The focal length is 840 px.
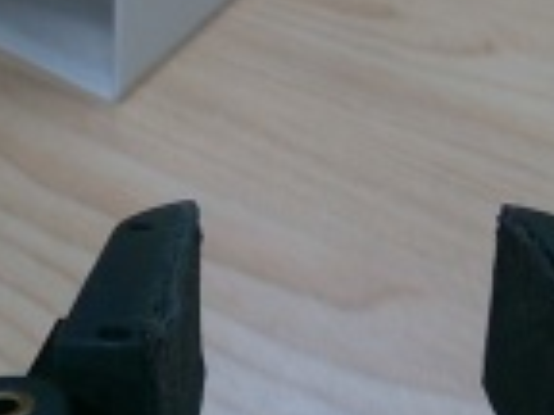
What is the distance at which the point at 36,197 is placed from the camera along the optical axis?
21.3cm

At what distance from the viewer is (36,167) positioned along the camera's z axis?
22.0 centimetres

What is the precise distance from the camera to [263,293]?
194 mm

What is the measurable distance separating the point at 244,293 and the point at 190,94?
0.234ft

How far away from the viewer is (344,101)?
0.24 meters

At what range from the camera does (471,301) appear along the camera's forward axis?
0.635 feet

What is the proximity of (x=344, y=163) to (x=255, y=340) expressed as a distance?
59 mm

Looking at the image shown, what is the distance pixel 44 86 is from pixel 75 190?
0.141 ft

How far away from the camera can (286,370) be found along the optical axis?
0.18 m

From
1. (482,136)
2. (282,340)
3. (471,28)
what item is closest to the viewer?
(282,340)

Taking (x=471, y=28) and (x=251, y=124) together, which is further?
(x=471, y=28)

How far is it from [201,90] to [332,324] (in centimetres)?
8.6

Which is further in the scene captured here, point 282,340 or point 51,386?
point 282,340

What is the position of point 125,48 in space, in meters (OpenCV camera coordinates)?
(-0.041, -0.043, 0.227)

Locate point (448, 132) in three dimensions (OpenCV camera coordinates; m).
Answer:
(0.047, -0.020, 0.231)

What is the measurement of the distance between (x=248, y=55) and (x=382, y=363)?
0.11m

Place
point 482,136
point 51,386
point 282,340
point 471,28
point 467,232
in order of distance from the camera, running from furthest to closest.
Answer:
1. point 471,28
2. point 482,136
3. point 467,232
4. point 282,340
5. point 51,386

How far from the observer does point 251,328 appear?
0.19m

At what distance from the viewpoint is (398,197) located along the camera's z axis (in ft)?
0.70

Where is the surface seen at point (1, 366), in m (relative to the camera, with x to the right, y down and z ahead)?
(-0.060, 0.035, 0.181)

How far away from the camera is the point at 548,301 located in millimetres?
87

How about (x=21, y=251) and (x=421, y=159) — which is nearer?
(x=21, y=251)

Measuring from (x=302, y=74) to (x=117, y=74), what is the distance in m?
0.05
